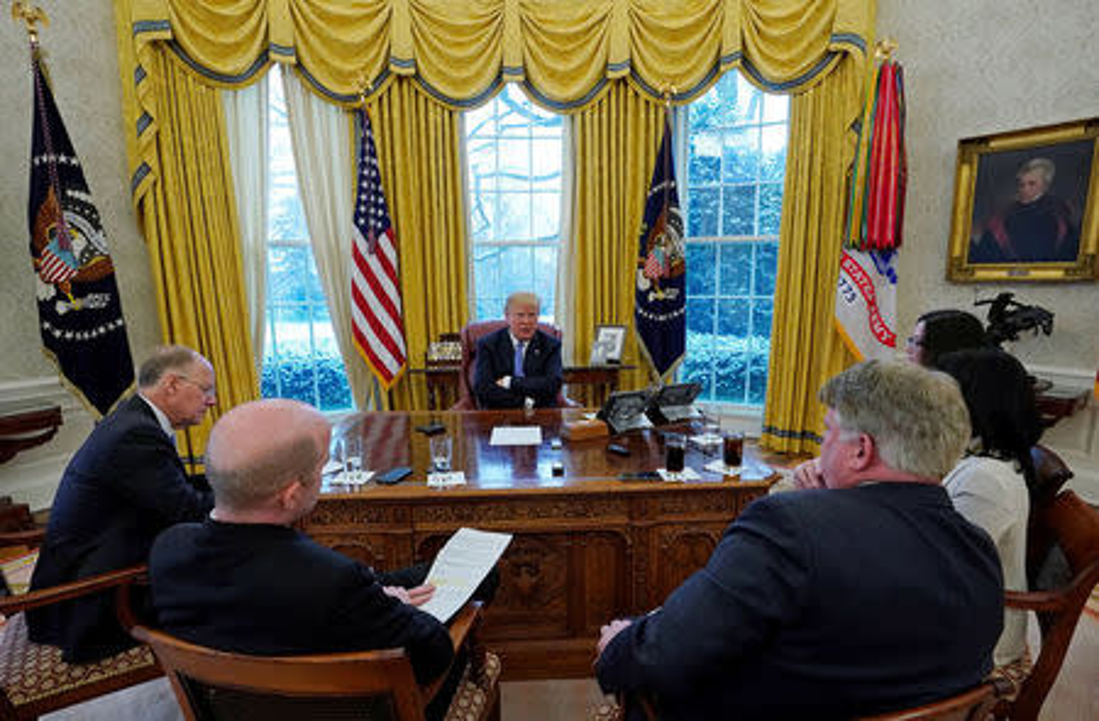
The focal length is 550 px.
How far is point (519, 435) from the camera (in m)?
2.572
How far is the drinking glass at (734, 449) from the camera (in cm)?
212.5
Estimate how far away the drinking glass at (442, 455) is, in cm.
235.4
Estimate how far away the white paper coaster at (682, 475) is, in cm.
205.9
